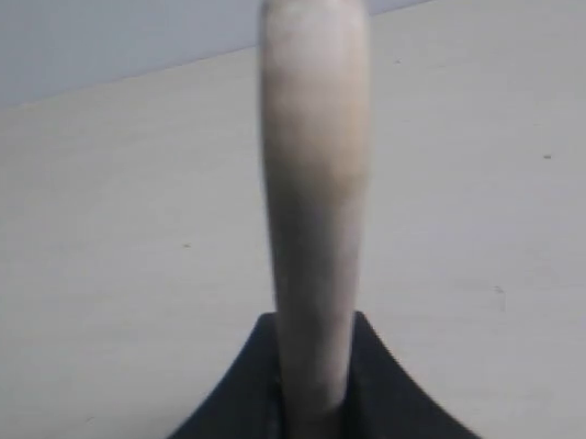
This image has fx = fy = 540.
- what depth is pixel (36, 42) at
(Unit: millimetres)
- It's about 504 millimetres away.
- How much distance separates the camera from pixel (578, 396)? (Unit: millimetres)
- 221 millimetres from the camera.
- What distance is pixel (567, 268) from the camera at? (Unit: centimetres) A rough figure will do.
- About 26 centimetres.
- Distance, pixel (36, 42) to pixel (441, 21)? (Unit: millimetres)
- Estimated: 363 millimetres.
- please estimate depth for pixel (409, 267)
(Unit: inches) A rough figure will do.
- It's about 11 inches away.
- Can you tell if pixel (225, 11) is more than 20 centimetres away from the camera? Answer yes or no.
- Yes.
